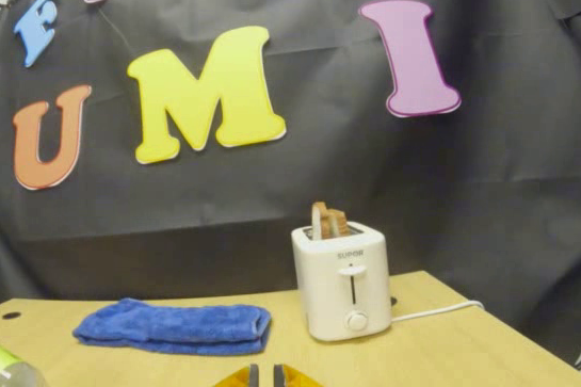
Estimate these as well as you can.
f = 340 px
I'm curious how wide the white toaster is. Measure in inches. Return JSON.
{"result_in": 5.0}
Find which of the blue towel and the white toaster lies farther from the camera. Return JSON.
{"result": "blue towel"}
